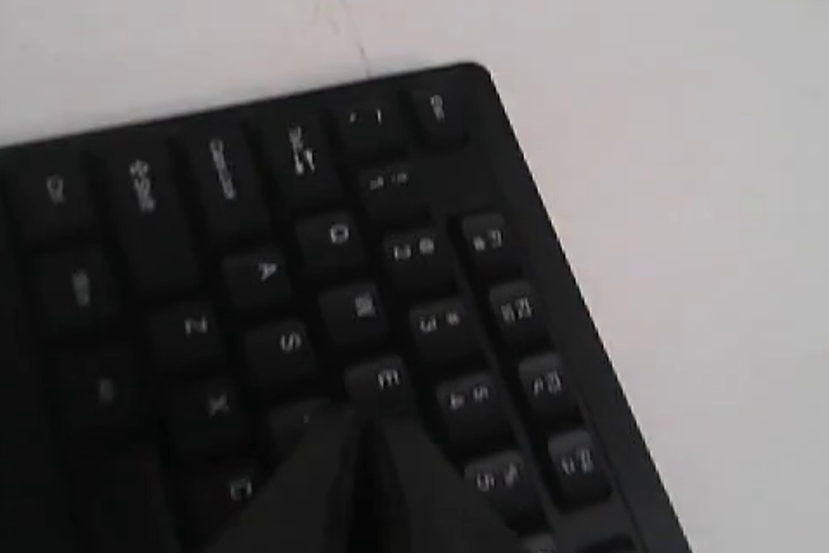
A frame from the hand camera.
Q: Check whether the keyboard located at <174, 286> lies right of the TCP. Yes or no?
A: no
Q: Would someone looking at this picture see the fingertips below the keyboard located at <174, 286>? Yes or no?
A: yes
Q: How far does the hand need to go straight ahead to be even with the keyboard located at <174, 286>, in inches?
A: about 3 inches
